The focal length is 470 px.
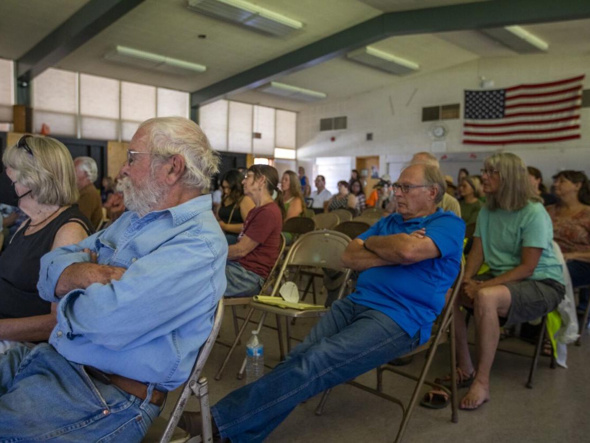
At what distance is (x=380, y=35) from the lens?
887 centimetres

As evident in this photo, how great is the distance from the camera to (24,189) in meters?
1.88

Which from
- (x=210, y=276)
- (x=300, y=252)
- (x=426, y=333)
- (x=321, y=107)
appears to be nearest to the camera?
(x=210, y=276)

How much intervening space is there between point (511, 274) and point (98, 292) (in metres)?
2.43

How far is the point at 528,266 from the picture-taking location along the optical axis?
282cm

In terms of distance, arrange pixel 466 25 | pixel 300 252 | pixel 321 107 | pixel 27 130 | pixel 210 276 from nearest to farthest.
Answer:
pixel 210 276, pixel 300 252, pixel 466 25, pixel 27 130, pixel 321 107

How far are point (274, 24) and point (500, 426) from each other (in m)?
8.07

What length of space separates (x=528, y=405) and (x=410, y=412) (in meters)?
0.96

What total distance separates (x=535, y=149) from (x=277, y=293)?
10618 mm

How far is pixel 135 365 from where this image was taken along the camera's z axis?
3.99 ft

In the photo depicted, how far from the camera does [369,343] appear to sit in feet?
6.67

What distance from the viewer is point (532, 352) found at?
3.53 meters

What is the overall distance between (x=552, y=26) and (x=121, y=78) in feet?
33.1

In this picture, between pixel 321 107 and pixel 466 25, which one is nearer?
pixel 466 25

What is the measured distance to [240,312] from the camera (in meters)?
4.56

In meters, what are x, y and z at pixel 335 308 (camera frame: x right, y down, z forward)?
(0.20, 0.43, 2.35)

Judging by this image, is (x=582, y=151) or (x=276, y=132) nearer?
(x=582, y=151)

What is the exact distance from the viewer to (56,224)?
1847mm

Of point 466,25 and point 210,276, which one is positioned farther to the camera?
point 466,25

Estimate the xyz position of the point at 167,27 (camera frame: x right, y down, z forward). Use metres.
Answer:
(-2.45, -3.74, 8.98)

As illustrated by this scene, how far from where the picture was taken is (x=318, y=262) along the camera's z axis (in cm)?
300

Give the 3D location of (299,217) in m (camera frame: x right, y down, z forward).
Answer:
(0.05, -0.04, 4.82)

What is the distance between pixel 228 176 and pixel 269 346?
6.38ft
